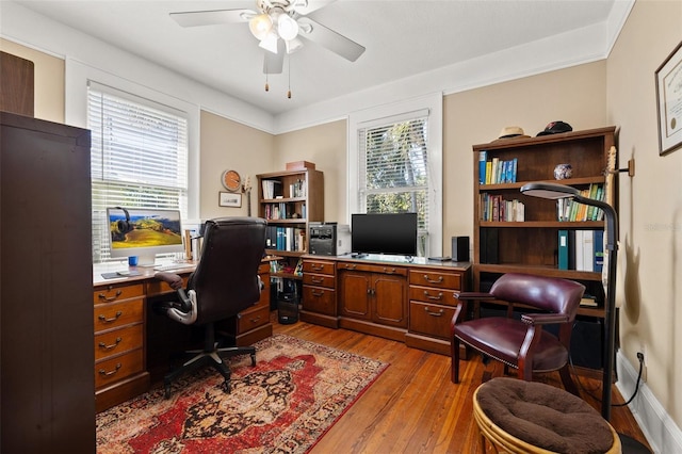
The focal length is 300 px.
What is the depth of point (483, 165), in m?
2.74
